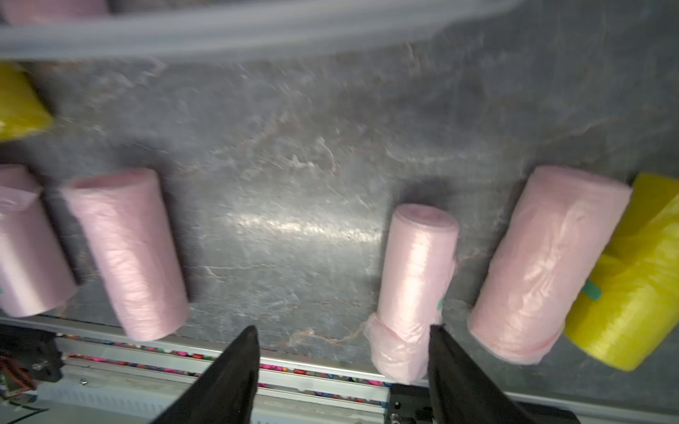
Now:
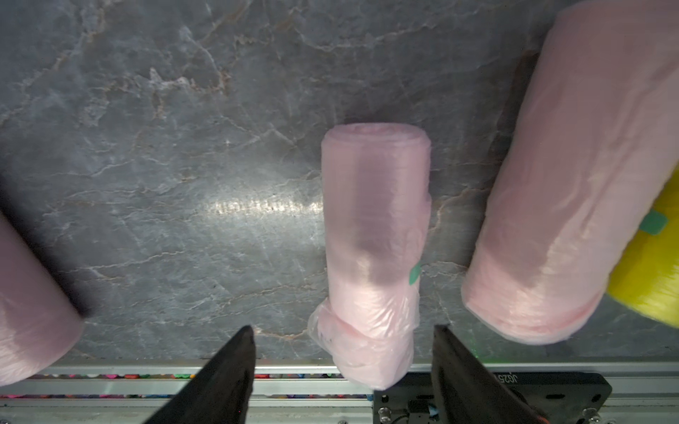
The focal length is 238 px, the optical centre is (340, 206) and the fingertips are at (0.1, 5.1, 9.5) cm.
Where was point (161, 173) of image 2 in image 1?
[279, 213]
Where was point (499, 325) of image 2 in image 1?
[492, 348]
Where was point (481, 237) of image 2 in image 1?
[484, 286]
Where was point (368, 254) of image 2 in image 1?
[412, 287]
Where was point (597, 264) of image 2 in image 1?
[554, 313]
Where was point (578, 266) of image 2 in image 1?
[542, 313]
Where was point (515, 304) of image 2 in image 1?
[503, 333]
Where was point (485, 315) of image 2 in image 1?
[483, 340]
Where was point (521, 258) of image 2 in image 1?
[508, 303]
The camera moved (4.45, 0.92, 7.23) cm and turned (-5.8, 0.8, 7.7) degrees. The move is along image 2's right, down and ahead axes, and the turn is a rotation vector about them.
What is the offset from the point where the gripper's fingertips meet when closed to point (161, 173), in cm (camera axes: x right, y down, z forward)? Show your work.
In image 1: (279, 213)
Lens distortion: small
With the camera's turn undone = (279, 213) rotated by (5.8, -0.8, -7.7) degrees = (275, 197)
Disparity in x = 275 - 161 = 114 px
Pixels from centre = 275 - 340 = -65 px
Depth = (focal length * move right - pixels from centre * move ahead) / disparity = (238 * 4.45 - (-65) * 7.23) / 114 = (1059.1 - (-469.95)) / 114 = 1529.05 / 114 = 13.4 cm
Right of the camera = (x - centre x) * depth / focal length = (161 - 340) * 13.4 / 238 = -10.1 cm
Down from the camera = (y - centre y) * depth / focal length = (173 - 206) * 13.4 / 238 = -1.9 cm
Offset = (right, down, depth) - fingertips = (-10.1, -1.9, 13.4) - (0.1, 5.1, 9.5) = (-10.2, -7.0, 3.9) cm
Between the fingers? no
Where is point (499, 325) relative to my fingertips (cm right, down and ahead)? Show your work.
In image 1: (492, 348)
Lens distortion: small, but non-square pixels can throw off triangulation
Depth by eye: about 12.4 cm
Right of the camera: about 8.3 cm
Down from the camera: about 5.8 cm
Offset = (right, down, depth) - fingertips = (8.3, 5.8, 12.4) - (0.1, 5.1, 9.5) = (8.2, 0.7, 2.9) cm
Between the fingers? no
